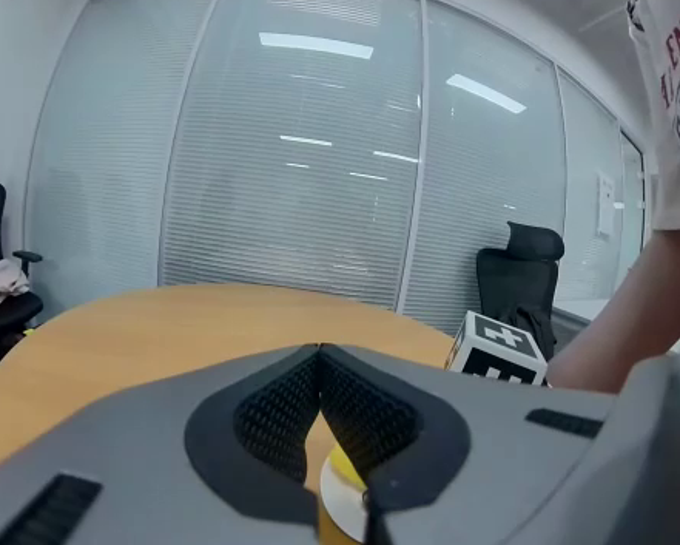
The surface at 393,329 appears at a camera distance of 70 cm.
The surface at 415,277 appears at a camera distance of 100 cm.
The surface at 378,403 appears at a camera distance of 8 cm.
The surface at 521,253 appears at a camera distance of 91 cm.
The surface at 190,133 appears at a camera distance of 73 cm.
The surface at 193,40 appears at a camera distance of 61 cm.
